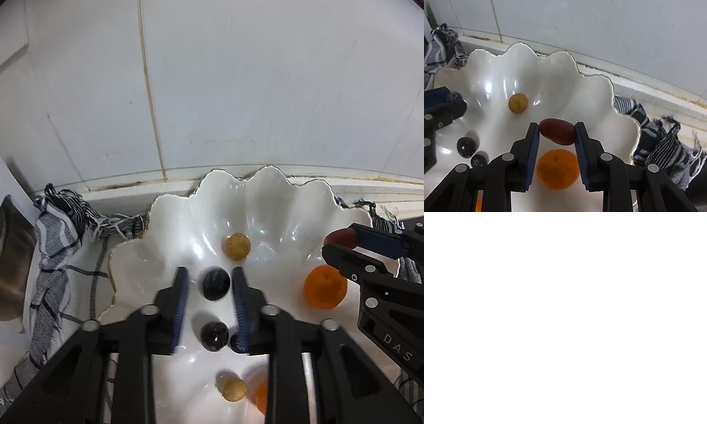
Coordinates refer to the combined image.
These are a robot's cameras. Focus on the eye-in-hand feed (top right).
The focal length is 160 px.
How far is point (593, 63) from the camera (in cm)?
22.0
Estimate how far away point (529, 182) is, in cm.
7.1
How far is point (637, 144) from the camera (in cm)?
13.5
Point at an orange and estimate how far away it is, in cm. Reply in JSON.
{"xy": [557, 169], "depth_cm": 14.1}
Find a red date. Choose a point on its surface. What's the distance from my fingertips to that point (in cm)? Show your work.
Where the fingertips would meet: pixel (557, 127), depth ≈ 12.9 cm
Red date: pixel (557, 131), depth ≈ 11.4 cm
Forward = object depth - fingertip depth = 11.4 - 12.9 = -1.5 cm
Right of the fingertips ≈ 0.0 cm
Down from the fingertips ≈ -0.2 cm
Total distance = √(forward² + right² + down²) = √((-1.5)² + 0.0² + (-0.2)²) = 1.5 cm
